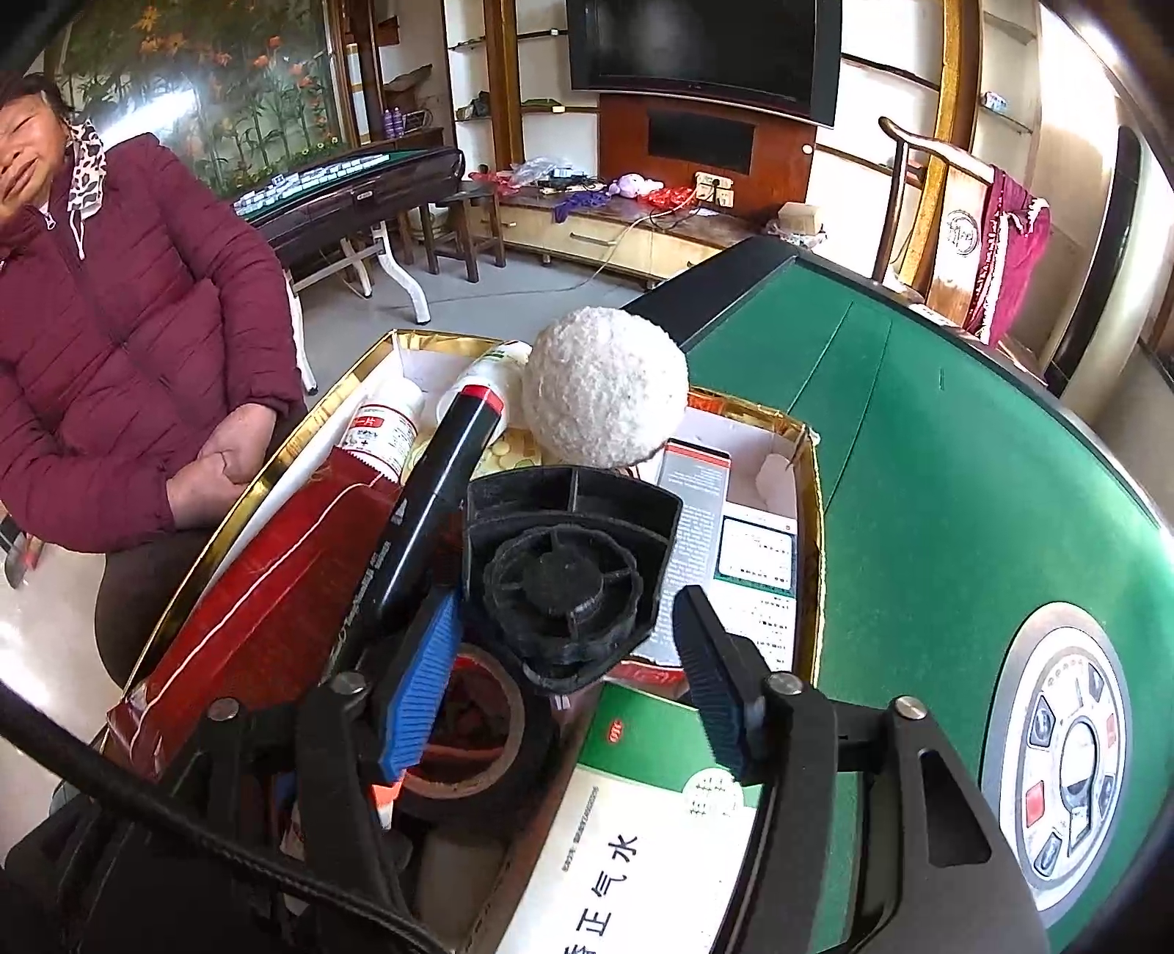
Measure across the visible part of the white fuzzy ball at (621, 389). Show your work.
Physical span ≈ 6.1 cm
Edge pixels: (523, 379), (687, 396)
Span in pixels = √((687 - 523)² + (396 - 379)²) = 165 px
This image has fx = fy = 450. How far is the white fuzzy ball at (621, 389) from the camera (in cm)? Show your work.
Depth = focal length · physical span / span in pixels = 450 · 6.1 / 165 = 16.6 cm
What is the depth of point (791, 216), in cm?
136.3
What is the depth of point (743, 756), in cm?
6.3
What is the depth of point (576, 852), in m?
0.074
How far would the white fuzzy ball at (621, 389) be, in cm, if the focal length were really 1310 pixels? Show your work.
Depth = focal length · physical span / span in pixels = 1310 · 6.1 / 165 = 48.4 cm
